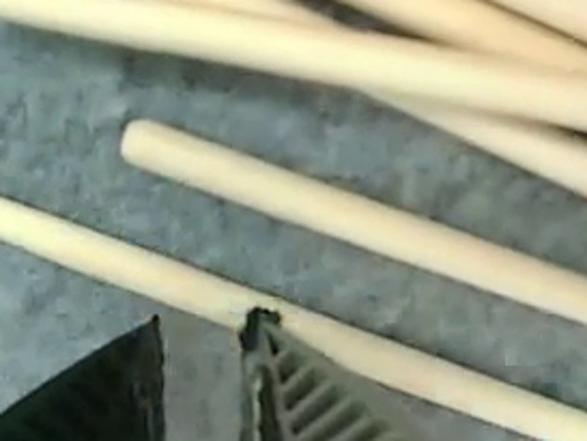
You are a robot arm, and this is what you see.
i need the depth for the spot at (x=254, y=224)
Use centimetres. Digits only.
11.1
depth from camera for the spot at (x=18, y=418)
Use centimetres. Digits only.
10.5
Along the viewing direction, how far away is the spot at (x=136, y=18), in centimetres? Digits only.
9.0
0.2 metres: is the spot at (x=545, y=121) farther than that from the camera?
No
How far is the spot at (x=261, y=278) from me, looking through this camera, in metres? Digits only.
0.116
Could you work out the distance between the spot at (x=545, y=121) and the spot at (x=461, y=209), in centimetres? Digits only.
1.5
